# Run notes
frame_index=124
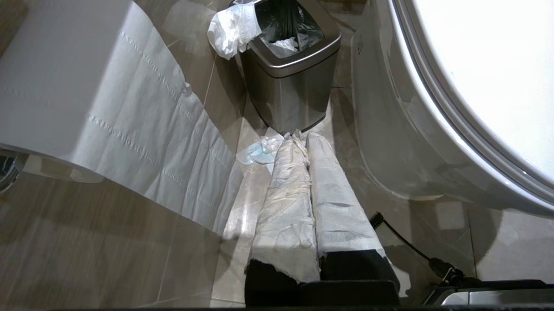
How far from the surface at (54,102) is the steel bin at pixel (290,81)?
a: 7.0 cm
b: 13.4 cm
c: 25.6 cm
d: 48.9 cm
d
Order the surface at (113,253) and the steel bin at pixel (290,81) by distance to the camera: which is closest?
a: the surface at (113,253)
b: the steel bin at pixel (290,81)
a
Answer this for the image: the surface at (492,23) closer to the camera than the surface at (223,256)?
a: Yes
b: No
a
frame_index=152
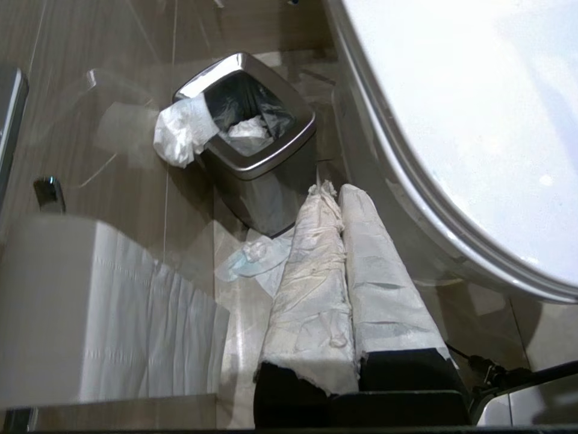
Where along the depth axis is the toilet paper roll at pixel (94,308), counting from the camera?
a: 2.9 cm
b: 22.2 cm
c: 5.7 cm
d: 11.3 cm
b
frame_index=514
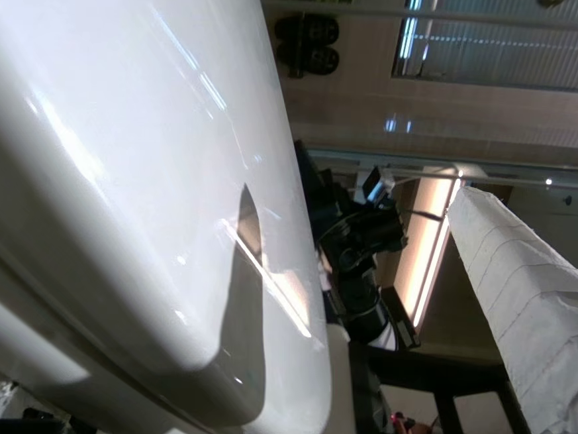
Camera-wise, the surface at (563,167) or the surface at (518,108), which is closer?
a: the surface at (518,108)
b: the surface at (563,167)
b
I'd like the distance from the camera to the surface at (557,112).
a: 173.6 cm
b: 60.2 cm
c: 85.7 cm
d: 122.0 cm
a
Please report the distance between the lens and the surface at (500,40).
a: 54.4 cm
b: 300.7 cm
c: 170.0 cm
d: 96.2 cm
c
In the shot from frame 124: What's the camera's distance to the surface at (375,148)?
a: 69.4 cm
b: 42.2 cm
a
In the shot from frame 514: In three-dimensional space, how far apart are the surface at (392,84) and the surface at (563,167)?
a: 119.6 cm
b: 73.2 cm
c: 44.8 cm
b
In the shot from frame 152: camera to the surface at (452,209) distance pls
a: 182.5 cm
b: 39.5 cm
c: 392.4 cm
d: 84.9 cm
b
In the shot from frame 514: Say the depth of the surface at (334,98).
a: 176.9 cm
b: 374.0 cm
a
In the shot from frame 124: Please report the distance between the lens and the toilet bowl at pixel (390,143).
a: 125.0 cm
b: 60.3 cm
b
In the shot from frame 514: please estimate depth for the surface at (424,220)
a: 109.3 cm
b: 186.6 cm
b
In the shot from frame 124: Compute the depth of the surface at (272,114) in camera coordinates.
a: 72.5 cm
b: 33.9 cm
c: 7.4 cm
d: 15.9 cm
a
